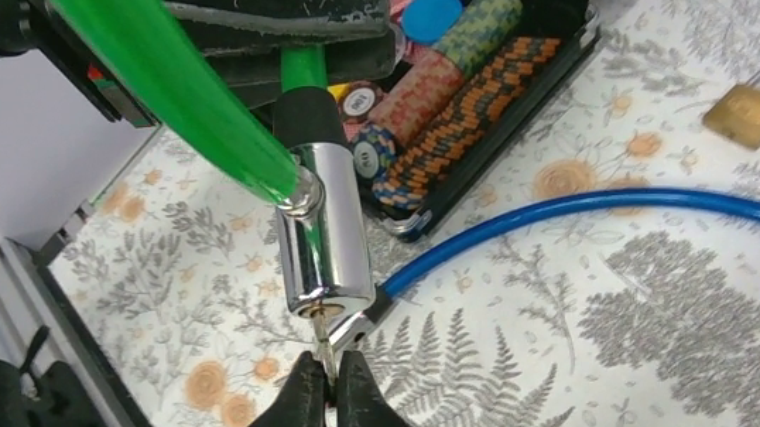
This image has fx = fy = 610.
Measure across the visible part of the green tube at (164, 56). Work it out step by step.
True size: about 1.1 cm
Edge pixels: (129, 87), (187, 38)
Size in pixels = sqrt((187 - 129)^2 + (87 - 38)^2) = 76 px
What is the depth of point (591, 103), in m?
0.43
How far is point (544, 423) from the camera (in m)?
0.36
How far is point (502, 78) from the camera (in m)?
0.42
